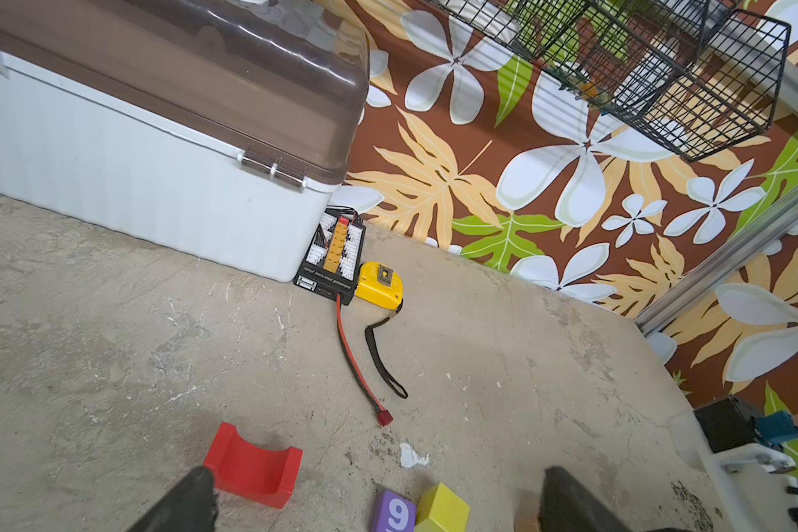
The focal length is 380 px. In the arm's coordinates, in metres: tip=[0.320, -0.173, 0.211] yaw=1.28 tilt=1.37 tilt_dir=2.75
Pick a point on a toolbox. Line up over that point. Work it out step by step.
Toolbox: at (106, 149)
Spot straight below the gripper: below the image
Error right in the image ≈ -0.185 m
Error up in the image ≈ 0.254 m
Image right, in the arm's axes = (cos(yaw), sin(yaw)) = (cos(1.28), sin(1.28)) = (0.287, 0.958)
Image up, in the arm's axes = (-sin(yaw), cos(yaw)) = (-0.958, 0.287)
Move = error right × image right + error up × image up = -0.185 × (0.287, 0.958) + 0.254 × (-0.958, 0.287) = (-0.296, -0.104) m
Target = tip + move = (0.320, -0.173) + (-0.296, -0.104) = (0.024, -0.277) m
Length of the move = √((-0.296)² + (-0.104)²) = 0.314 m
Lined up before moving (within 0.02 m)? 0.314 ≥ 0.02, so no
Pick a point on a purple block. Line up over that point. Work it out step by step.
Purple block: at (393, 520)
Spot straight below the gripper: below the image
Error right in the image ≈ 0.101 m
Error up in the image ≈ 0.068 m
Image right, in the arm's axes = (cos(yaw), sin(yaw)) = (cos(1.28), sin(1.28)) = (0.287, 0.958)
Image up, in the arm's axes = (-sin(yaw), cos(yaw)) = (-0.958, 0.287)
Move = error right × image right + error up × image up = 0.101 × (0.287, 0.958) + 0.068 × (-0.958, 0.287) = (-0.036, 0.116) m
Target = tip + move = (0.320, -0.173) + (-0.036, 0.116) = (0.284, -0.057) m
Length of the move = √((-0.036)² + 0.116²) = 0.121 m
Lined up before moving (within 0.02 m)? 0.121 ≥ 0.02, so no
